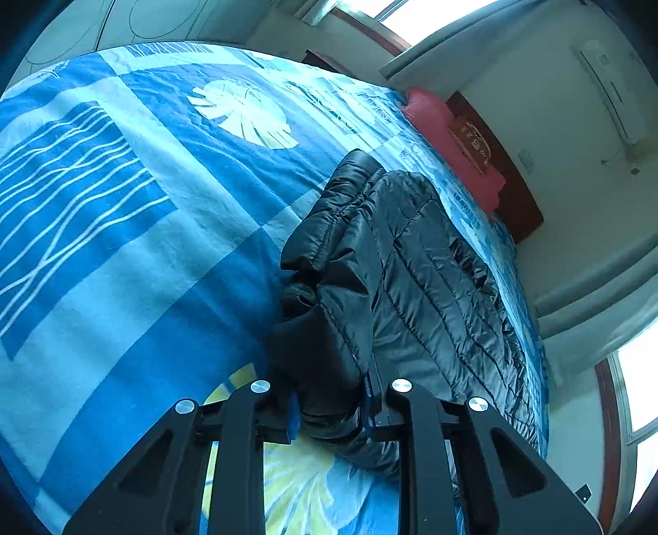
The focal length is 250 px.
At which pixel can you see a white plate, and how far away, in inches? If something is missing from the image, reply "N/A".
N/A

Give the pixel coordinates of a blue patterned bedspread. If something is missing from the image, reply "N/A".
(144, 255)

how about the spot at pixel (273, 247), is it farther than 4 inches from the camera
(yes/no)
yes

